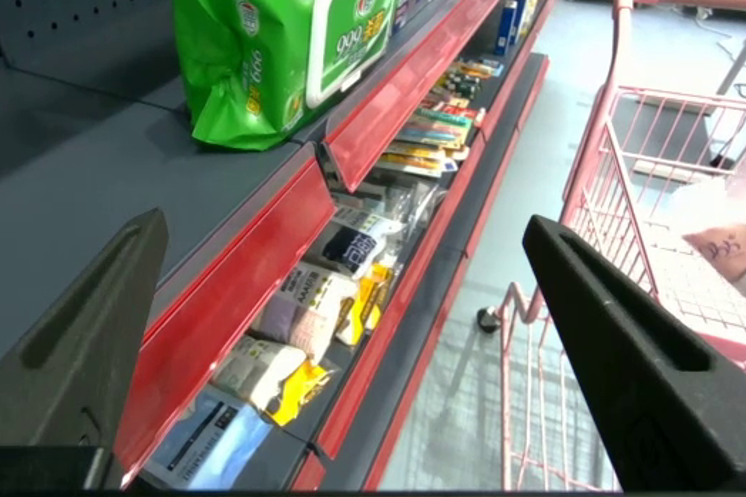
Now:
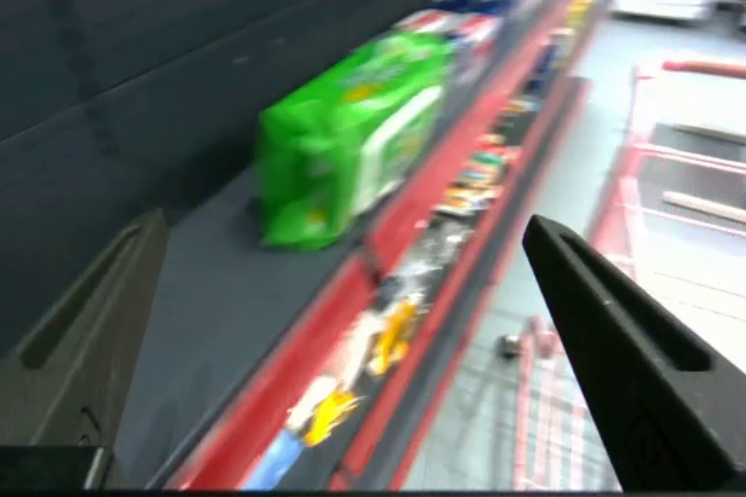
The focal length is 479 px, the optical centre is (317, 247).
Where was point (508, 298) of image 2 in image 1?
[484, 271]
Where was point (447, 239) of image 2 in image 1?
[419, 201]
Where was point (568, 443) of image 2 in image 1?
[554, 414]
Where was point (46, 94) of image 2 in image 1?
out of view
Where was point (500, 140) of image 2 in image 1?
[464, 104]
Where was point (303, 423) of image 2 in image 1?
[270, 402]
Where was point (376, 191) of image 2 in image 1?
[327, 78]
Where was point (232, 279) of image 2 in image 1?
[148, 188]
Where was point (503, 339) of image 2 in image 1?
[481, 312]
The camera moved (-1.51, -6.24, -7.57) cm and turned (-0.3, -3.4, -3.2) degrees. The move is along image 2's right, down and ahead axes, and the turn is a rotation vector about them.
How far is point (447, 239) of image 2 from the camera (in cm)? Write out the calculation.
Same point in image 1: (419, 201)
Lens distortion: small
Corrected for the turn = (419, 201) rotated by (0.3, 3.4, 3.2) degrees = (452, 204)
Disparity in y = 204 - 239 = -35 px
Pixels from centre = 204 - 247 = -43 px
Depth = (focal length * move down - pixels from centre * move ahead) / disparity = (479 * (-6.24) - (-43) * (-7.57)) / (-35) = (-2988.96 - 325.51) / (-35) = -3314.47 / (-35) = 94.7 cm
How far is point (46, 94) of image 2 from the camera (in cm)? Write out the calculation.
Same point in image 1: out of view, so can't triangulate
Estimated depth: about 43.0 cm
